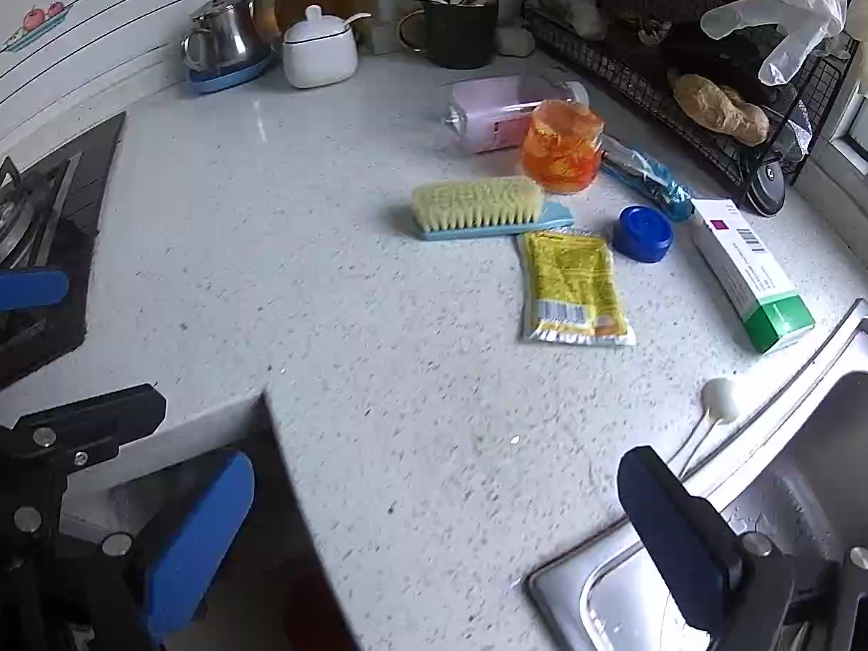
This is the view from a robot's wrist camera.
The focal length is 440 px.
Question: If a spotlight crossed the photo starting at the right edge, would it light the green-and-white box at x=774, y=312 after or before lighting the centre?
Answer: Before.

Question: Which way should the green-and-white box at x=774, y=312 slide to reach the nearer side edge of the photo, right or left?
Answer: Right.

